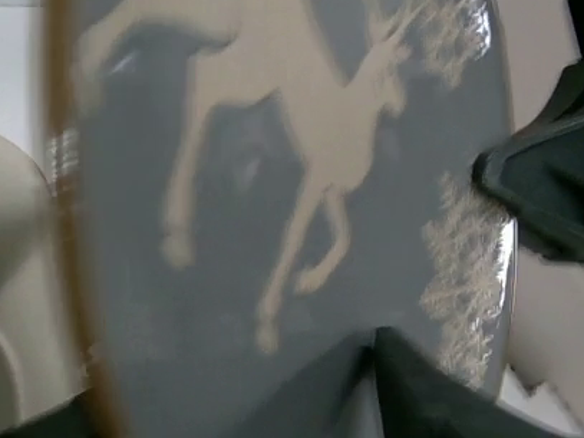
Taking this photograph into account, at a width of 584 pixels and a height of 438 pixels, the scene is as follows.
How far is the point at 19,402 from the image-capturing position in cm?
23.3

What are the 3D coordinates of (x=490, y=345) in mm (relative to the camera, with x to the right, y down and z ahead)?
(76, 48, 208)

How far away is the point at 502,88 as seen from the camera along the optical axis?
0.733ft

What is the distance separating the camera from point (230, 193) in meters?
0.10

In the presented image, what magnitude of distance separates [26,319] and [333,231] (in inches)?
6.50

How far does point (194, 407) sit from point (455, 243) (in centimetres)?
12.4

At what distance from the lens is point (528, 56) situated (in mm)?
684

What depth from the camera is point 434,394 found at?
9.1 centimetres

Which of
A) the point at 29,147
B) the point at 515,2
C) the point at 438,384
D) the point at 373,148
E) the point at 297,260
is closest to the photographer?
the point at 438,384

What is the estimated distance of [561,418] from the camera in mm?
746

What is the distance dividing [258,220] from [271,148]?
15 mm

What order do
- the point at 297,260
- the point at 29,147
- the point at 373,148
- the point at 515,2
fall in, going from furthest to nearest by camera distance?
1. the point at 515,2
2. the point at 29,147
3. the point at 373,148
4. the point at 297,260

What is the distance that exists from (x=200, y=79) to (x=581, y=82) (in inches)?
9.47

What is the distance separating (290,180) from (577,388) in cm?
76.4

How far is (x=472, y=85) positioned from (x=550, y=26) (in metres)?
0.55

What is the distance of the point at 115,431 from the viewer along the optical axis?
0.253 ft

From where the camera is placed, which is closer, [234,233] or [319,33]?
[234,233]

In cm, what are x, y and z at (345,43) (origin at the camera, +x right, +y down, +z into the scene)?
(1.3, -4.2, 14.0)

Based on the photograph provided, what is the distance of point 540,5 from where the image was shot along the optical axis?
663mm

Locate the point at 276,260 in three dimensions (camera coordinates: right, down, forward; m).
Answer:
(-0.003, 0.009, 0.115)

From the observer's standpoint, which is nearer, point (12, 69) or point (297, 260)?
point (297, 260)

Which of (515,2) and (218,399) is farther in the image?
(515,2)

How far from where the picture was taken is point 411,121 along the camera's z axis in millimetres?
168
